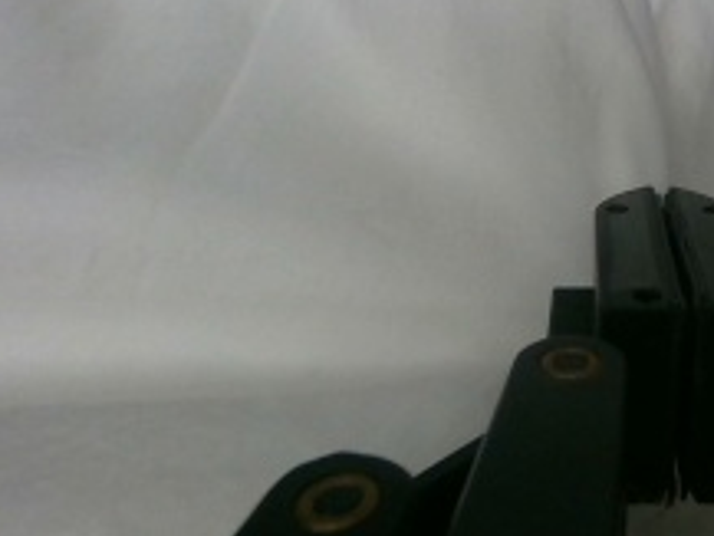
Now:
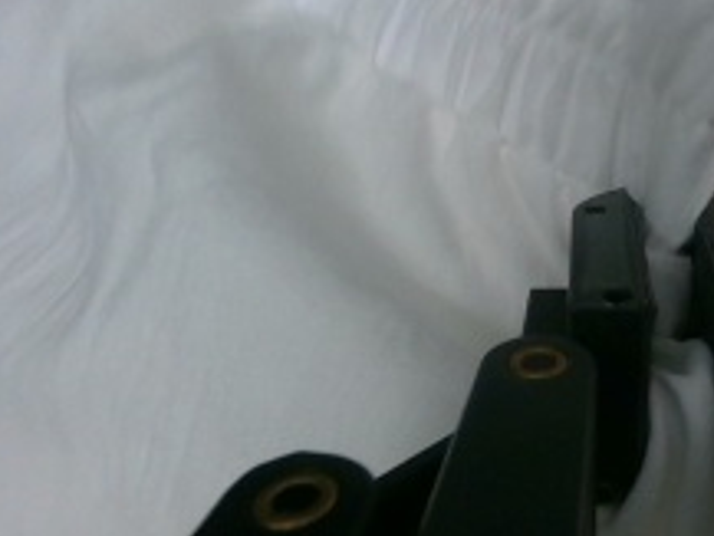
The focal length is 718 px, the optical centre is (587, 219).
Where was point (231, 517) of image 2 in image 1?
on the gripper
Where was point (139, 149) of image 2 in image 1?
out of view
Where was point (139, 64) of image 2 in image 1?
out of view
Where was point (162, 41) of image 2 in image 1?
out of view
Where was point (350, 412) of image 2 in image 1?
out of view
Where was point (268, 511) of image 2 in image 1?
on the gripper
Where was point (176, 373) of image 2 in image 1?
out of view
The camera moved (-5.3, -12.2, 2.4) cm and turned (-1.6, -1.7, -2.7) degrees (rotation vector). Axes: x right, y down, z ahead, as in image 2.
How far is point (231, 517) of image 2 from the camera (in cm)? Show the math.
Match in image 1: it moves with the camera, so can't triangulate
Estimated depth ≈ 5.5 cm
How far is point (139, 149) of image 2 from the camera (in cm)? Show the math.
Match in image 1: out of view, so can't triangulate
Estimated depth ≈ 16.2 cm
